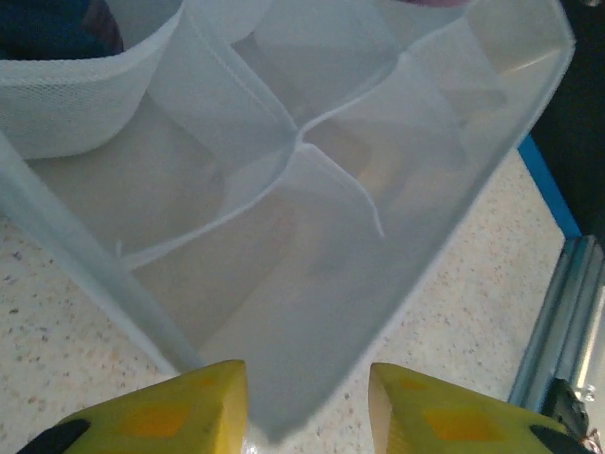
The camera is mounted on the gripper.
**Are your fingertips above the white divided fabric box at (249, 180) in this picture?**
no

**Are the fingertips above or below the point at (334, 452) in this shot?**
above

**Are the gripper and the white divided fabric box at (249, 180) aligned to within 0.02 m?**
no

